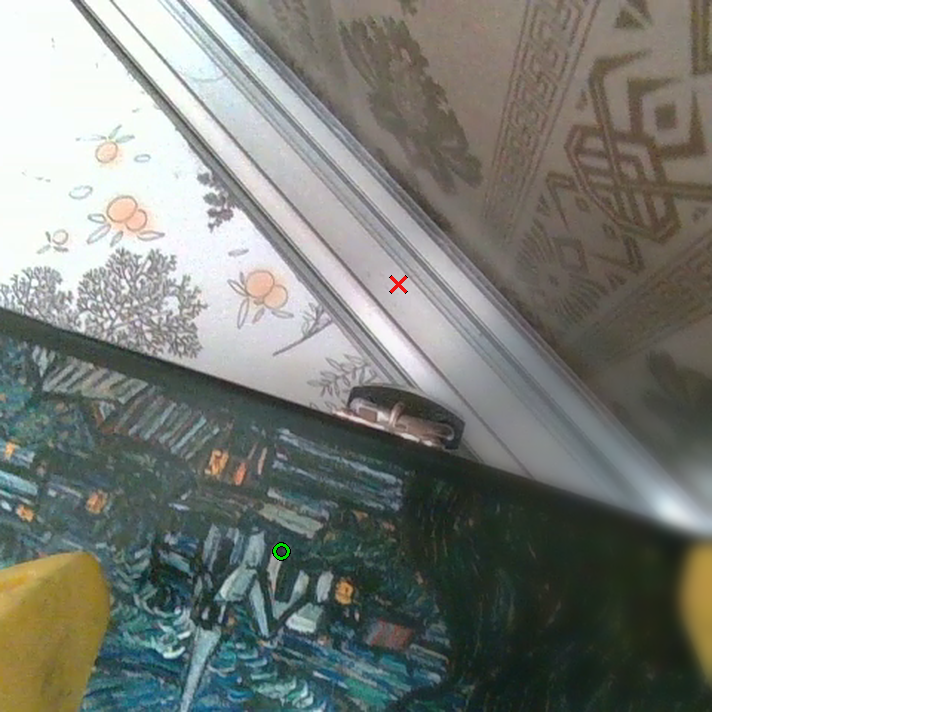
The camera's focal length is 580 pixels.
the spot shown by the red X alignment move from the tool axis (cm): right 0, up 1
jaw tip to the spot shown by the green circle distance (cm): 2
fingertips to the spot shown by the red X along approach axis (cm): 12
